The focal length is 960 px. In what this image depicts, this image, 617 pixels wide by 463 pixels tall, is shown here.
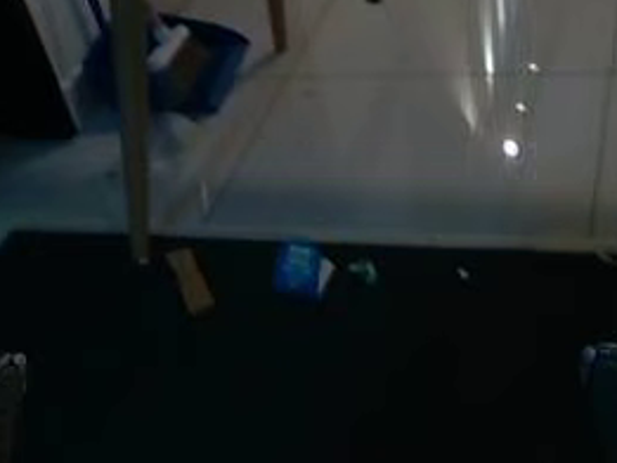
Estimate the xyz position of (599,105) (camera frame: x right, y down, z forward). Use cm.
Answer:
(40.8, -17.9, 140.6)

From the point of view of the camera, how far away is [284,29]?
65.57 inches

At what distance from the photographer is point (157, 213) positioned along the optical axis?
1395 mm

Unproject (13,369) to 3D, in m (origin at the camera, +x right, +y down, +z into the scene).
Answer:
(-0.033, 0.015, 0.106)

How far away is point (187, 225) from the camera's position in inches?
53.42

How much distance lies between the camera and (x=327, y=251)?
1.249 meters

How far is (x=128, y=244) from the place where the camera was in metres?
1.349

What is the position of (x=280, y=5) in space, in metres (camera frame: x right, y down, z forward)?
(-0.049, -0.374, 1.612)

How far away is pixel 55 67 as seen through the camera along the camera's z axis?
1558 millimetres

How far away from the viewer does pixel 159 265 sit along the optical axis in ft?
4.247

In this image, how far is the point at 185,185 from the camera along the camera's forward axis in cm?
143.5

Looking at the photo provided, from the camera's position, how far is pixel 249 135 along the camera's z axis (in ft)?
4.953
